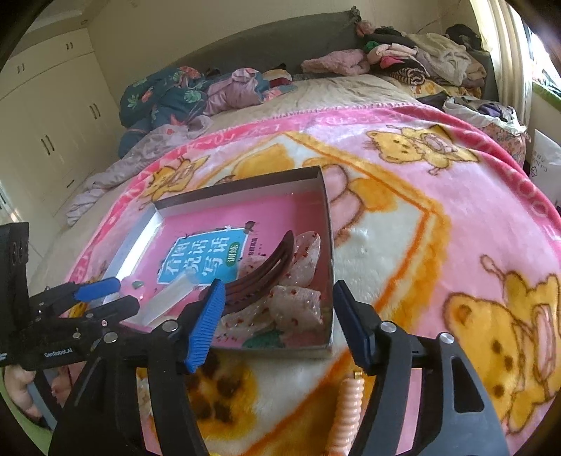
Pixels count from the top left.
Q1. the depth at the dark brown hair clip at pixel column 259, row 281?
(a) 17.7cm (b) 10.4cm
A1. (a)

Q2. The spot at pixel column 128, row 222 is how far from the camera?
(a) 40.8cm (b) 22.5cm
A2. (a)

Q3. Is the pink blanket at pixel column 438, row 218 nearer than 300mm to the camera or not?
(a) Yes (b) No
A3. (a)

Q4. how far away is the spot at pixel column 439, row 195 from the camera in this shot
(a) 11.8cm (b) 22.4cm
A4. (b)

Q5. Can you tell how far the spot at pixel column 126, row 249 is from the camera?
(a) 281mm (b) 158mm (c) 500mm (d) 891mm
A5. (a)

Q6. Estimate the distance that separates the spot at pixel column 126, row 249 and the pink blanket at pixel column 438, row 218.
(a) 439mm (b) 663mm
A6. (a)

